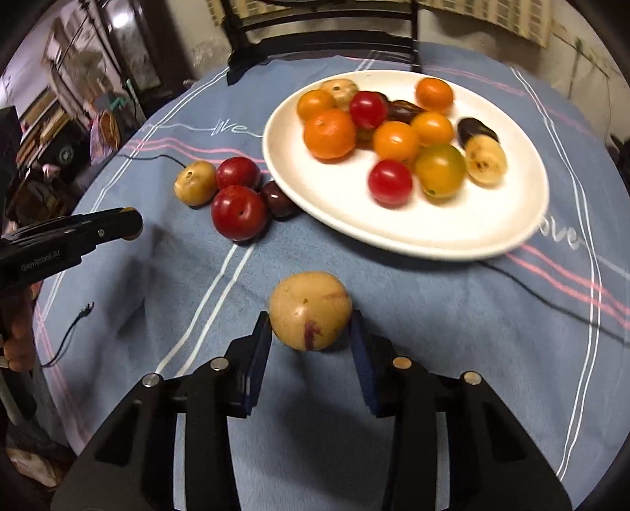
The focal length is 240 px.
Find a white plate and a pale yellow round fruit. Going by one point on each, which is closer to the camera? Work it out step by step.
White plate: pixel (484, 222), depth ≈ 14.0 cm
Pale yellow round fruit: pixel (309, 304), depth ≈ 10.2 cm
Depths: 10.2 < 14.0
Closer to the camera: pale yellow round fruit
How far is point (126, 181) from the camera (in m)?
0.26
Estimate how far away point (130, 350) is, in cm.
14.7
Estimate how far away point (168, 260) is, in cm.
18.2
